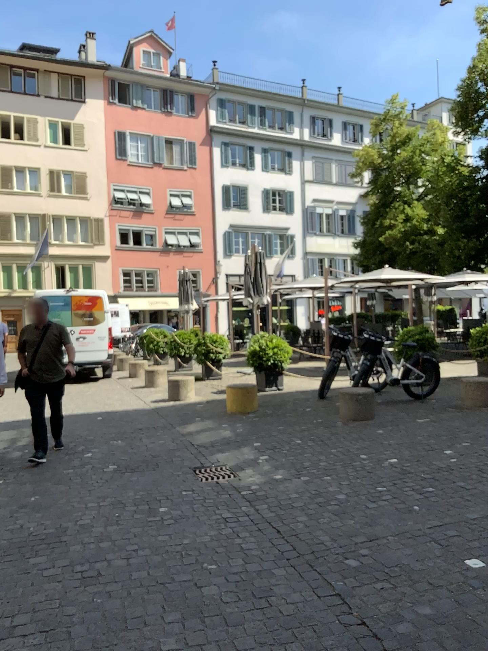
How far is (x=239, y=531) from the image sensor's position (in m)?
3.69

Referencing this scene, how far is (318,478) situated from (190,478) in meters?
1.15

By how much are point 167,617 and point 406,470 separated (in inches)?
114

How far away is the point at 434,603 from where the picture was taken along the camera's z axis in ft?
8.78

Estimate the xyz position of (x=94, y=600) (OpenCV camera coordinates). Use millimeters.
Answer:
(-770, 1410, 2789)

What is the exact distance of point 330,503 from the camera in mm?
4164

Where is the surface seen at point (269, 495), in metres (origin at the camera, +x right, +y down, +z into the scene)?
(0.20, 1.40, 4.43)

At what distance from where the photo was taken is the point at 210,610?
2.68m

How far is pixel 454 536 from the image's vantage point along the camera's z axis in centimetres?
341

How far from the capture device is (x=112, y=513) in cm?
408

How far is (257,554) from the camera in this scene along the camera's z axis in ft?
10.9

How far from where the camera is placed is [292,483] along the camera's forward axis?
187 inches

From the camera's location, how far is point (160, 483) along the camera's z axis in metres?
4.84

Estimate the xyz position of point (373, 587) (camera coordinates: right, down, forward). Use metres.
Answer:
(0.67, 1.38, 2.86)
